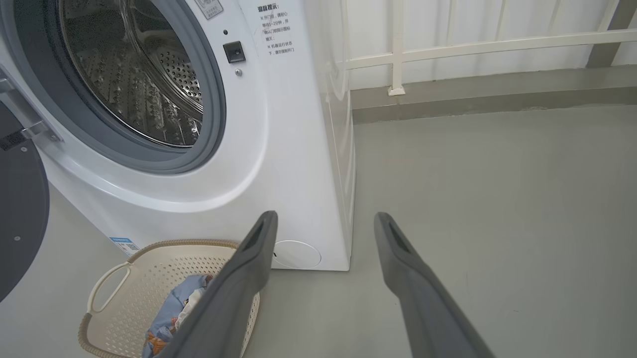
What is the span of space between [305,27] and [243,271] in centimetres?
24.0

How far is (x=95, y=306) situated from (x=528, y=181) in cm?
100.5

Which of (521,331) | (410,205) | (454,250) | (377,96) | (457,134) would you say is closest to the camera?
(521,331)

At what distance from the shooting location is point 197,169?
0.410 meters

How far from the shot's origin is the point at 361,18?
91.5 cm

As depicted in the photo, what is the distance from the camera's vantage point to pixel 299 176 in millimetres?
356

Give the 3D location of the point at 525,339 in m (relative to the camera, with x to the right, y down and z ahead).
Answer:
(0.334, 0.261, 0.373)

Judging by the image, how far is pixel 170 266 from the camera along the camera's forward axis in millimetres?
537

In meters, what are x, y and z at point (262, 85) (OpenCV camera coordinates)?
(-0.064, -0.108, 0.293)

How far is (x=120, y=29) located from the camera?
1.692ft

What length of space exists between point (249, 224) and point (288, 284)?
0.586 ft

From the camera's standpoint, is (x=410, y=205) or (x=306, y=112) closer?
(x=306, y=112)

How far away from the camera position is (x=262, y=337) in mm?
453

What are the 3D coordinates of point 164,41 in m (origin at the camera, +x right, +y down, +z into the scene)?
(-0.355, -0.317, 0.565)

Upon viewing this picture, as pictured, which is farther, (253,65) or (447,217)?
(447,217)

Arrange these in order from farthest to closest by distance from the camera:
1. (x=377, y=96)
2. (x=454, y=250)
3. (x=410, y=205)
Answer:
(x=377, y=96) → (x=410, y=205) → (x=454, y=250)

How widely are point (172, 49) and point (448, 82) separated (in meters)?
1.027

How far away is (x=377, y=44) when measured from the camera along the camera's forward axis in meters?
0.957

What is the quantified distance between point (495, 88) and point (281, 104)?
1.020m

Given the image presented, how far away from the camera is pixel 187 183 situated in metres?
0.432

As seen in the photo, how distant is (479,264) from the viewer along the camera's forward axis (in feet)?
1.592

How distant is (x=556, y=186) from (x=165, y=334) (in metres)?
0.919

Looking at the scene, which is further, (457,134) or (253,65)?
(457,134)
